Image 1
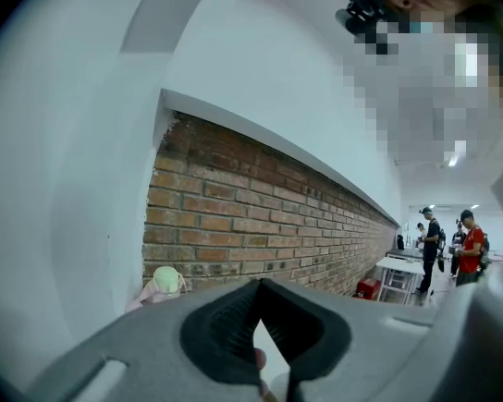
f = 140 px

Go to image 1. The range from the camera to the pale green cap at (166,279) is 0.301 m.
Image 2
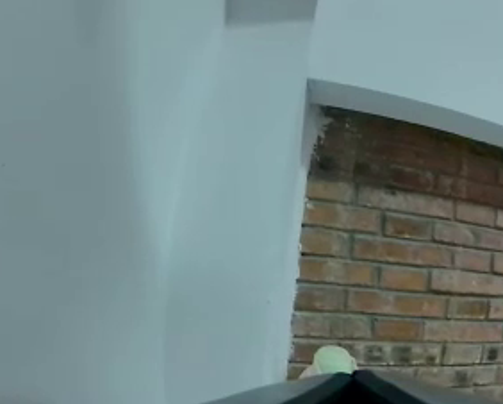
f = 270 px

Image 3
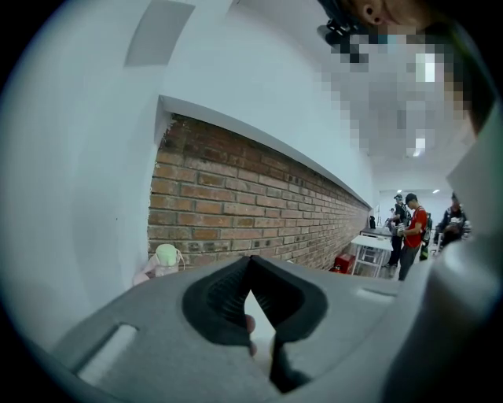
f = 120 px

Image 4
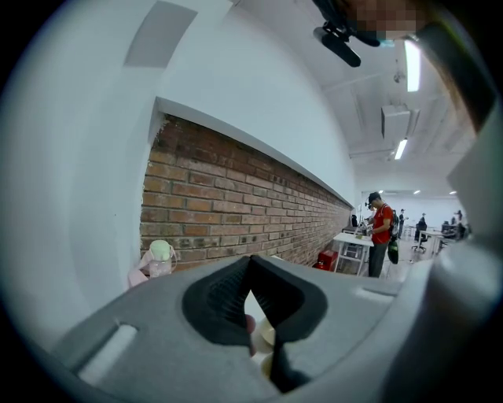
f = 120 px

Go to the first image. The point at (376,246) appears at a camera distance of 1.620 m.
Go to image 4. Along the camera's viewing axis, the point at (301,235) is 1.120 m out.
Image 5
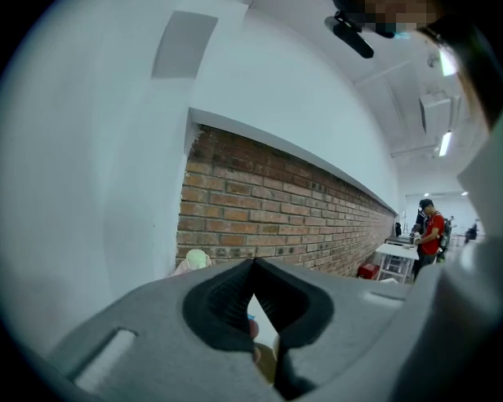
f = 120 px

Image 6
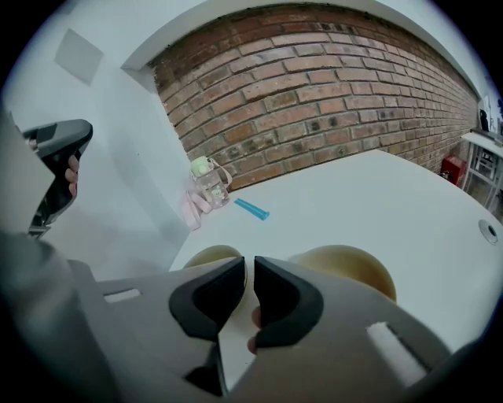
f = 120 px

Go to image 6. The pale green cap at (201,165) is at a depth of 0.349 m.
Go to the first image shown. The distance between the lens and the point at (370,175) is 0.989 m.
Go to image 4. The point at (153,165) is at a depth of 0.379 m.
